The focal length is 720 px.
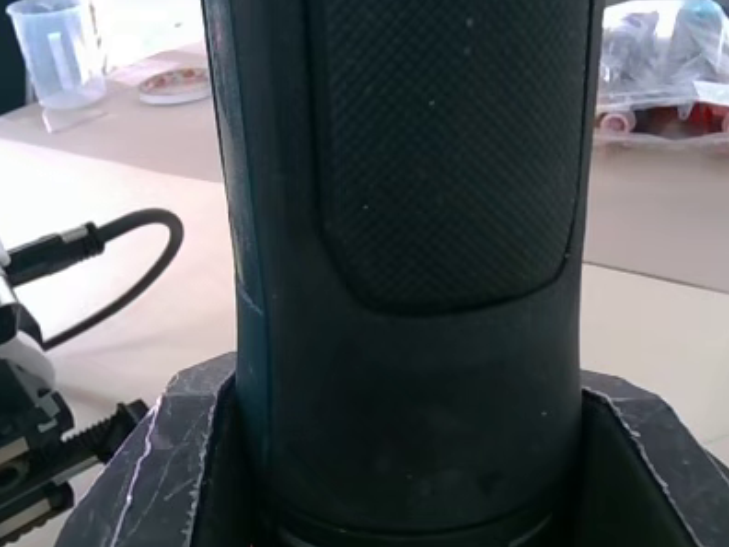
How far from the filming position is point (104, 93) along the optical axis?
78.0cm

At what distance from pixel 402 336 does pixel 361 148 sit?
0.017 metres

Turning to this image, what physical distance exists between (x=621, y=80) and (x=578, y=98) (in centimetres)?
50.7

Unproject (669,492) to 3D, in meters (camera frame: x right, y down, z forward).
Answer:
(0.027, 0.020, 0.064)

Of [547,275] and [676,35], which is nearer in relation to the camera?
[547,275]

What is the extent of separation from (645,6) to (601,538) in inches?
24.78

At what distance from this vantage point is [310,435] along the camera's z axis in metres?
0.071

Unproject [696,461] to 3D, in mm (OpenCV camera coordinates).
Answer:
(31, 18, 68)

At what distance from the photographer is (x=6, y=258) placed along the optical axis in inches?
8.81

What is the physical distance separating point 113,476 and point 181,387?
0.015 metres

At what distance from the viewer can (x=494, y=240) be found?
6.5 centimetres

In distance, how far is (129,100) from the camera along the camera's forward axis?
75.6cm

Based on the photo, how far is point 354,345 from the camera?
0.219 feet

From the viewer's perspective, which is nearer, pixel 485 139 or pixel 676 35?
pixel 485 139

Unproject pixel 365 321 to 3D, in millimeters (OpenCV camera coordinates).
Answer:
(0, 4, 66)

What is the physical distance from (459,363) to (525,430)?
0.037 ft

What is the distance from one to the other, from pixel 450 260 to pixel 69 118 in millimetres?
741

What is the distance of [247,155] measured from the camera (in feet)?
0.214

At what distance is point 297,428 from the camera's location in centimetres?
7.2

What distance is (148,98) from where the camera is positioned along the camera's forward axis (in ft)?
2.451

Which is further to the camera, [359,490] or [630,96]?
[630,96]
